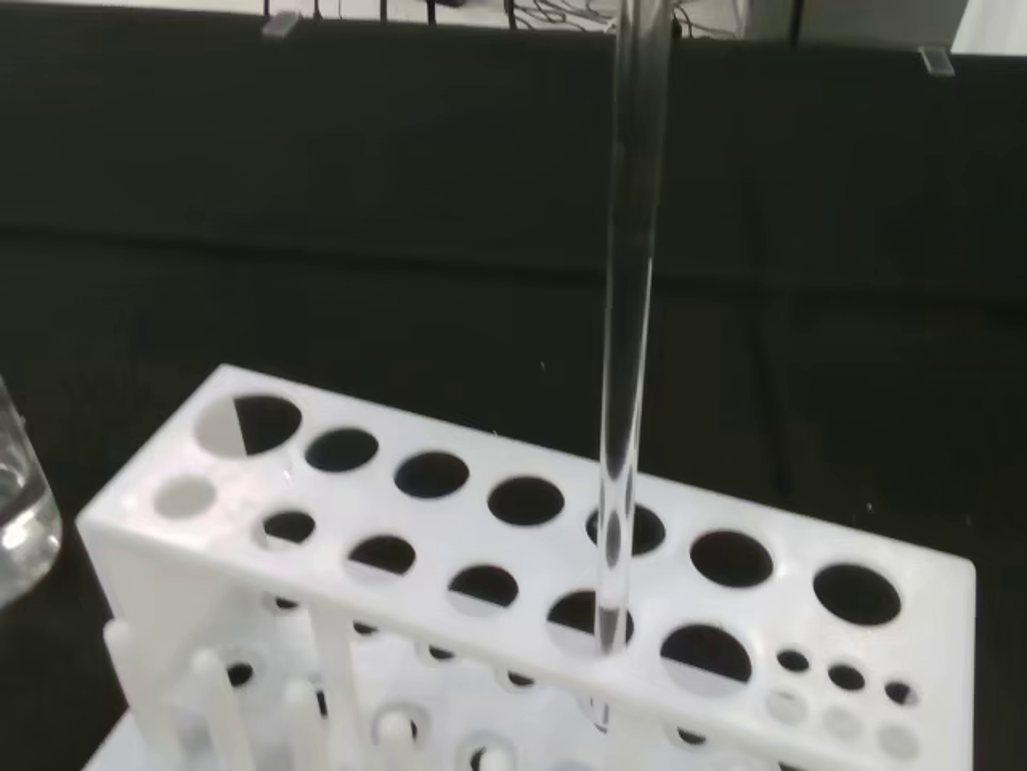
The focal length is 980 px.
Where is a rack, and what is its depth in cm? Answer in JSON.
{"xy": [480, 546], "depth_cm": 25.7}
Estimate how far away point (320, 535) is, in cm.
25.9
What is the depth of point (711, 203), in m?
0.567
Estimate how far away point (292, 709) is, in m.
0.245
